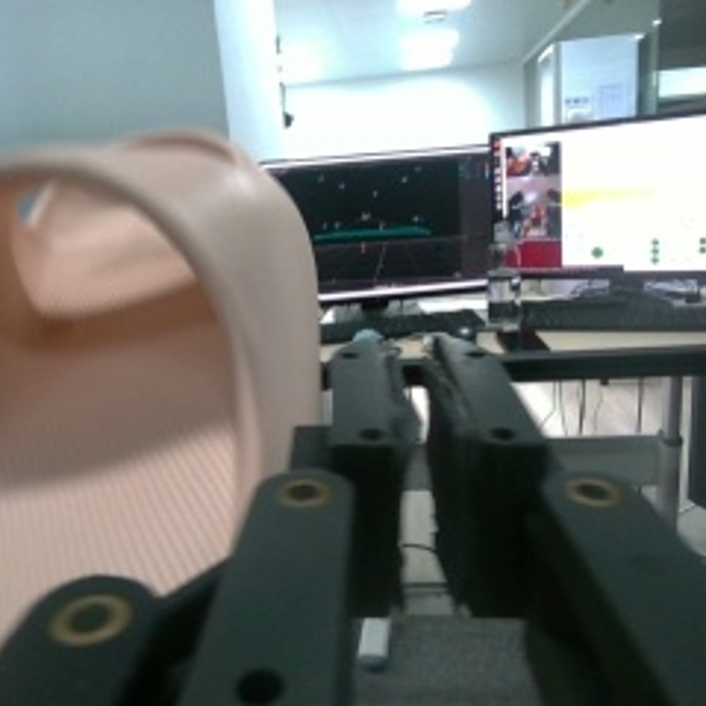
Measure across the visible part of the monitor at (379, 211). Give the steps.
Real size ≈ 36.3 cm
Endpoints: (375, 153), (387, 302)
Size in the image = √((387 − 375)² + (302 − 153)²) = 149 px
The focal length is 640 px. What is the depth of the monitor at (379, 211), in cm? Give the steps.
Depth = focal length × real size / size in the image = 640 × 36.3 / 149 = 155.9 cm
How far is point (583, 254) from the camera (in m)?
1.535
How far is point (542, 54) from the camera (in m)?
4.498
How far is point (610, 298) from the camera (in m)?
1.531
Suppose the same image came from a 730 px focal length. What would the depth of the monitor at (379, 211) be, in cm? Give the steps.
Depth = focal length × real size / size in the image = 730 × 36.3 / 149 = 177.8 cm
